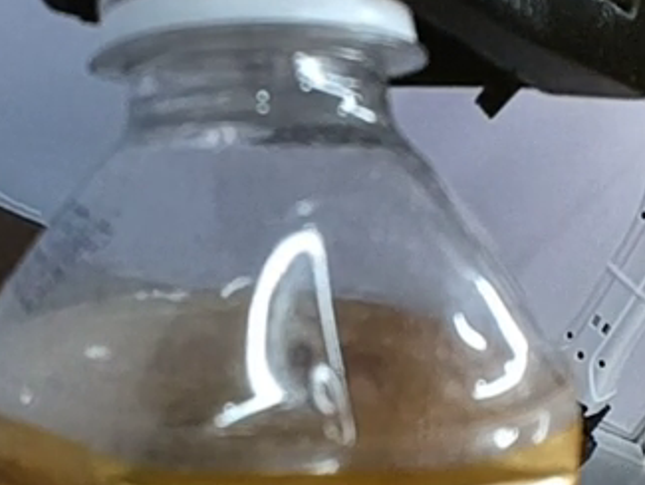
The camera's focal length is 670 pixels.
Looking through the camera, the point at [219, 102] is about 6.1 centimetres away.
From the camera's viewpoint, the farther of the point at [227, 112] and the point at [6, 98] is the point at [6, 98].
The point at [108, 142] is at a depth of 71.4 centimetres.
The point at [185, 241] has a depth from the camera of 5.8 centimetres.
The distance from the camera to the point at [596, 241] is 69.6 centimetres.
